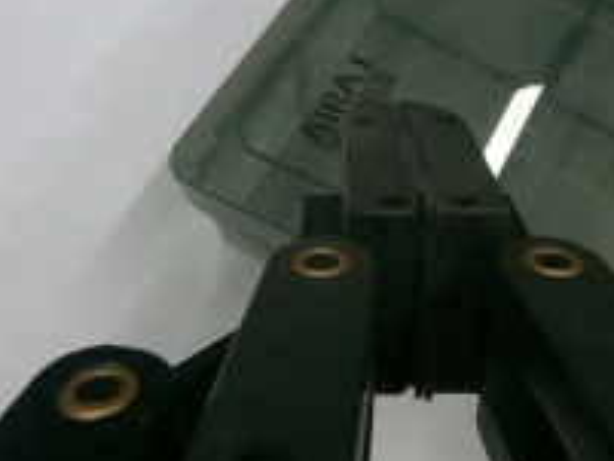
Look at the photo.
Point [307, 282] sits 7.5 cm from the camera.
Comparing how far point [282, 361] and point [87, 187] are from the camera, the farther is point [87, 187].
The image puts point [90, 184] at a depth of 20.5 cm.
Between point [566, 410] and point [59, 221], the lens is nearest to point [566, 410].
